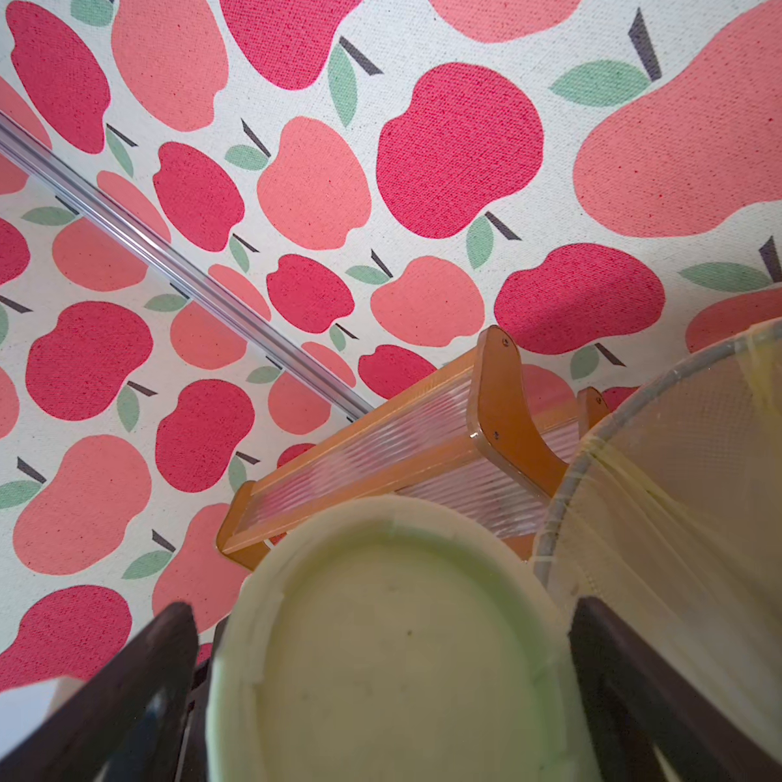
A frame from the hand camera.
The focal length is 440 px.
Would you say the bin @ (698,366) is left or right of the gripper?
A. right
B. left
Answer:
A
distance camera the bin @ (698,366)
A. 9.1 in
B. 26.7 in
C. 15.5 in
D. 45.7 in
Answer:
A
